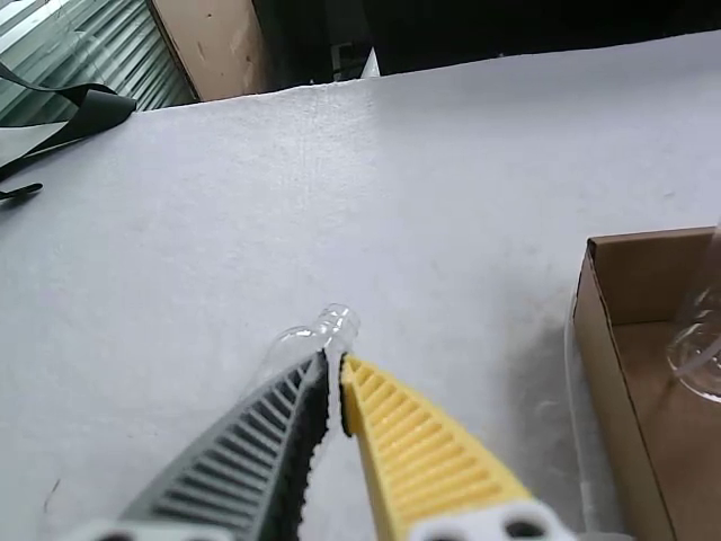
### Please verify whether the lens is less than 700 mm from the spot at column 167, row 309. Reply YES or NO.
YES.

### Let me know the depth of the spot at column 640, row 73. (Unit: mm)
Approximately 378 mm.

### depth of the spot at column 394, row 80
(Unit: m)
Approximately 0.439 m.

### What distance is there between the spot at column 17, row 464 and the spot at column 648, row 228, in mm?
Approximately 337 mm.

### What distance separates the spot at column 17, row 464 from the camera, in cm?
Approximately 23.6 cm.

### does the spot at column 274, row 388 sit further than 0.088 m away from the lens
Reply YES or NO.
YES.

